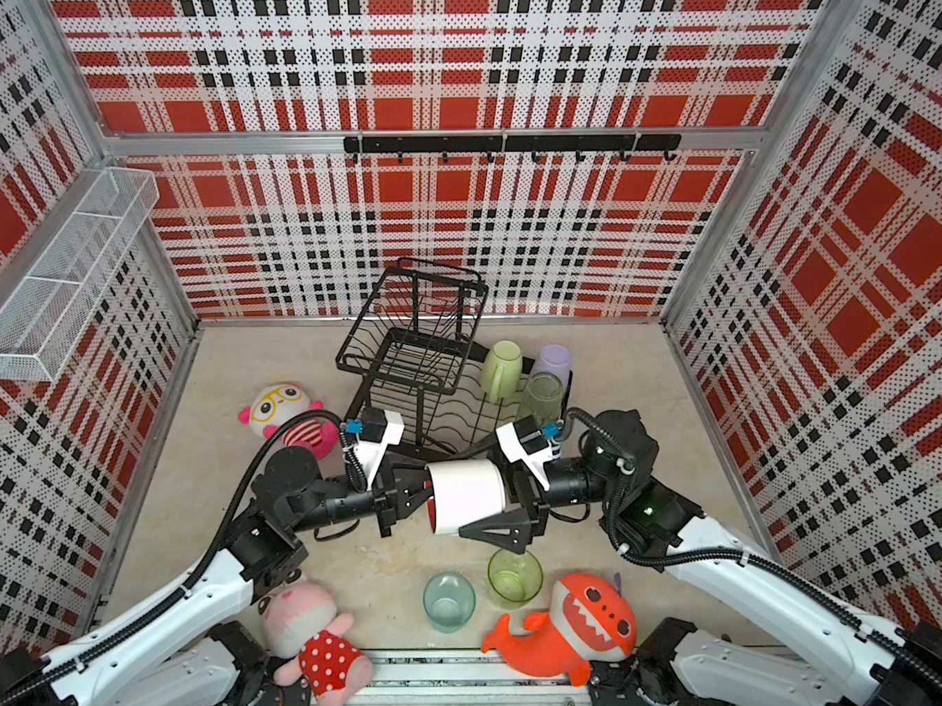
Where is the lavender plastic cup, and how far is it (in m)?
(555, 357), 0.962 m
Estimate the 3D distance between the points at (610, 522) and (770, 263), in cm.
69.5
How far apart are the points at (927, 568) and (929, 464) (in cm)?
13.8
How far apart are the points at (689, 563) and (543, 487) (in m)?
0.16
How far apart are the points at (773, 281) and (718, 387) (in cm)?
26.2
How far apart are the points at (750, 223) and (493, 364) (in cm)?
57.3
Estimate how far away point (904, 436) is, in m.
0.68
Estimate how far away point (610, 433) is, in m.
0.55
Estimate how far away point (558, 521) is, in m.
0.66
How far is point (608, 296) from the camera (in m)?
1.23
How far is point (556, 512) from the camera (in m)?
0.66
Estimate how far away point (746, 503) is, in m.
0.98
